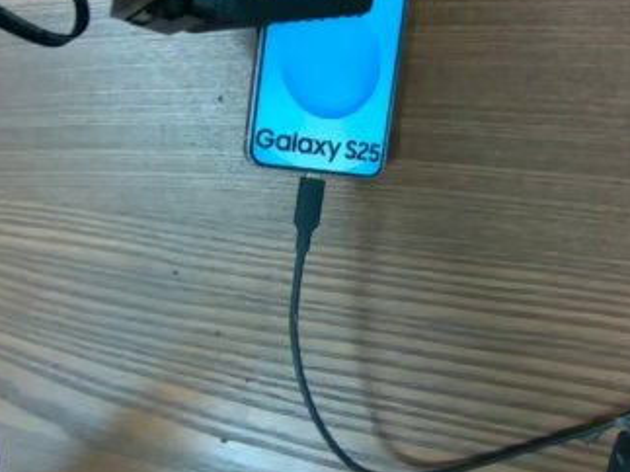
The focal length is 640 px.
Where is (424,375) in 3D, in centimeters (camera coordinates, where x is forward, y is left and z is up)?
(31.7, -5.4, -6.9)

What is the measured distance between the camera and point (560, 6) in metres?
0.281

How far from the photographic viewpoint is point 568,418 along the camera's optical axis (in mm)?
294

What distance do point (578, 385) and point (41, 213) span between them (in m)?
0.321

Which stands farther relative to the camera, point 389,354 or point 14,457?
point 14,457

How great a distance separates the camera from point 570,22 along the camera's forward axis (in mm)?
280

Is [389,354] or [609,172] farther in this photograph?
[389,354]

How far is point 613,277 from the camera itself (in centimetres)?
28.2

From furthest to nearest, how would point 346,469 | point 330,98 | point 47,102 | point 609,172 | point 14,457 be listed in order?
point 14,457 > point 47,102 > point 346,469 > point 330,98 > point 609,172

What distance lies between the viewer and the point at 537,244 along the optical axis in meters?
0.293

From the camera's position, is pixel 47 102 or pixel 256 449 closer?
pixel 256 449

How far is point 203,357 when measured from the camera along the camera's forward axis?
0.362m

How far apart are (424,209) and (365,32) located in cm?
9.0

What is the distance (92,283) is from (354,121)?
0.194 m

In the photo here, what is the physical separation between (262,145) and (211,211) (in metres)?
0.054

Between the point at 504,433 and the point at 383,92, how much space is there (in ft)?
0.567

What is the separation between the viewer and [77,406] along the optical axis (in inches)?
15.68

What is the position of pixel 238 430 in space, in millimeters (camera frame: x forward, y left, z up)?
(357, 43, -109)

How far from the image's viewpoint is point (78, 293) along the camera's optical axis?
1.280 feet

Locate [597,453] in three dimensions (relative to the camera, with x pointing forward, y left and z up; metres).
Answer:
(0.291, -0.129, -0.099)

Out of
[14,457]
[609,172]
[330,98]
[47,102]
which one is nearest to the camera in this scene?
[609,172]

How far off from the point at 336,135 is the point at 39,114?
0.661 feet

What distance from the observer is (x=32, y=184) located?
39.7cm
